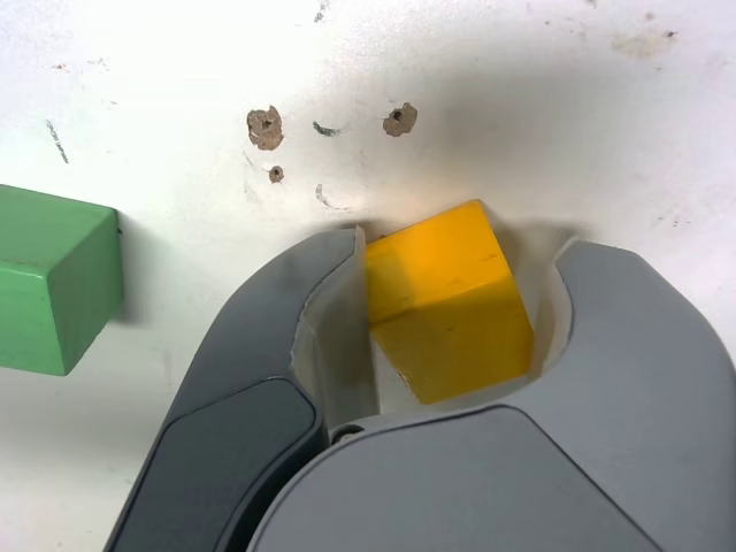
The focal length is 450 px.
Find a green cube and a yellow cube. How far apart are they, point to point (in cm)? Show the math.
Green cube: pixel (51, 281), depth: about 12.1 cm
Yellow cube: pixel (452, 300), depth: about 11.9 cm
Gap across the image: about 10.9 cm
Depth gap = 12.1 - 11.9 = 0.2 cm
Distance = sqrt(gap across the image^2 + depth gap^2) = sqrt(10.9^2 + 0.2^2) = 10.9 cm
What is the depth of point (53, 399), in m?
0.20
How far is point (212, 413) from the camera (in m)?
0.07
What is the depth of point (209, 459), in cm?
6.5
